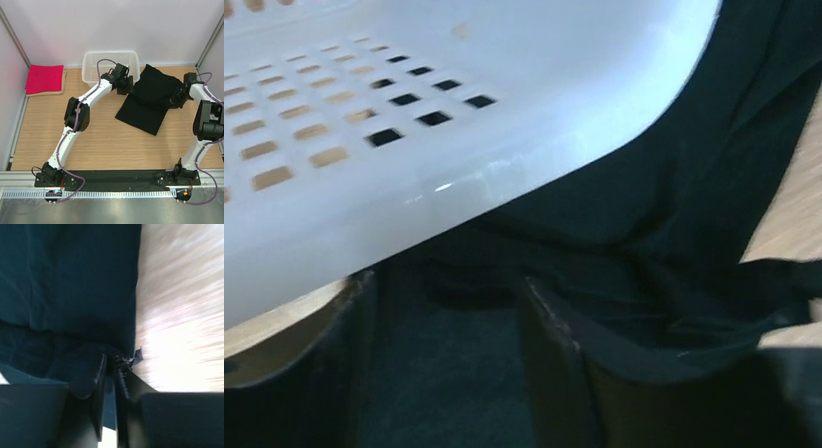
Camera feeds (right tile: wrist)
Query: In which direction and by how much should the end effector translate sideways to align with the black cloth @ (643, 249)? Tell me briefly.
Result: 102 mm to the right, more or less.
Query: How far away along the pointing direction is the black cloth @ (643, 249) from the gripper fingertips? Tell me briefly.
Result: About 63 mm.
